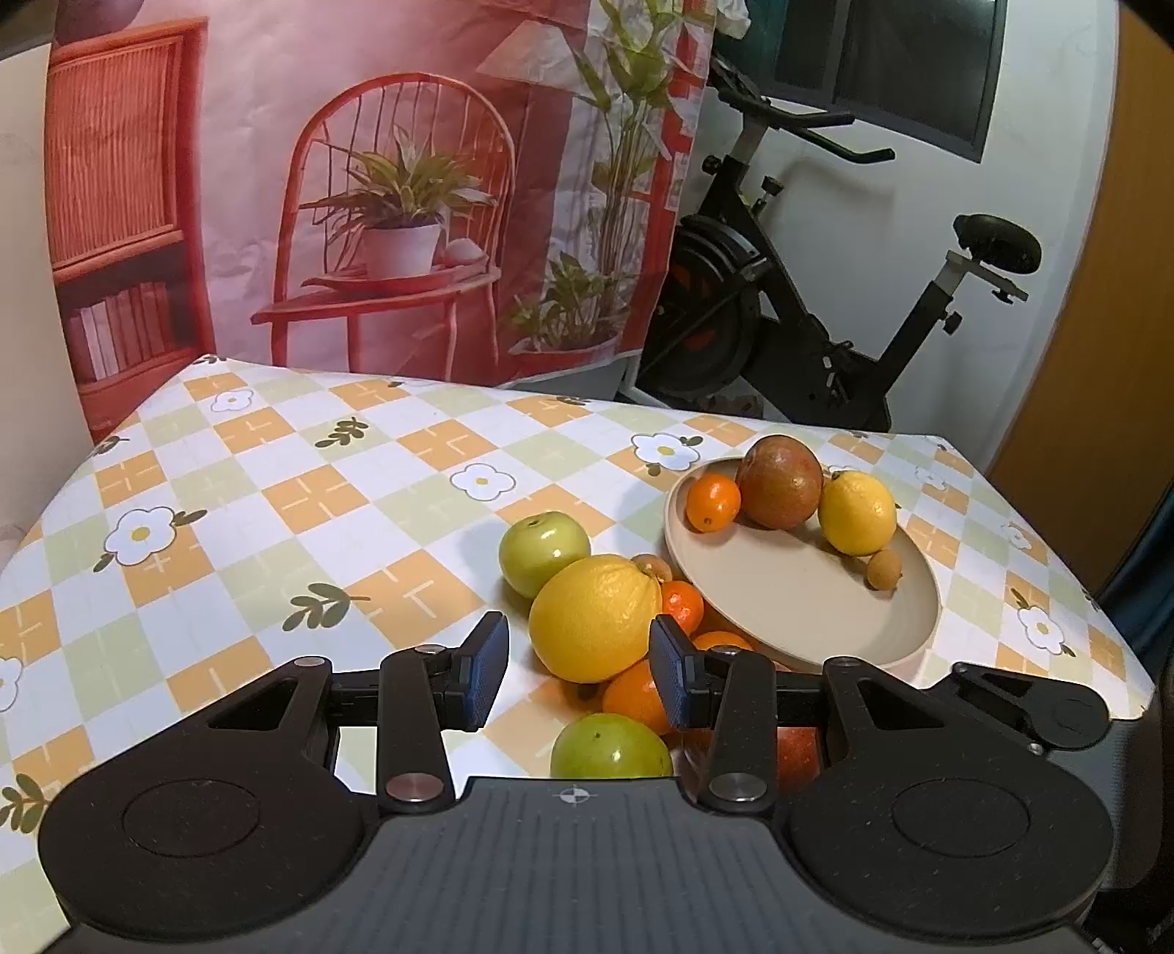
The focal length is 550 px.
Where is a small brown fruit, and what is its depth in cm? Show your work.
Position in the image: (780, 475)
Edge pixels: (779, 435), (779, 528)
Span in pixels = 528 - 435 = 93 px
Real span ≈ 5.8 cm
Distance = focal length · real span / span in pixels = 550 · 5.8 / 93 = 34.3 cm
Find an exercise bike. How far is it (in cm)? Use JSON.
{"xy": [711, 332], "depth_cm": 125.1}
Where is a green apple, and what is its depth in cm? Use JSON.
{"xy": [601, 743], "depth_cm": 17.3}
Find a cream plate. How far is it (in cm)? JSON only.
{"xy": [784, 588], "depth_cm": 30.4}
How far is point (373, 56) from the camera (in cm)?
50.1
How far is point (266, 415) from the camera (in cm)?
37.0
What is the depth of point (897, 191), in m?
1.014
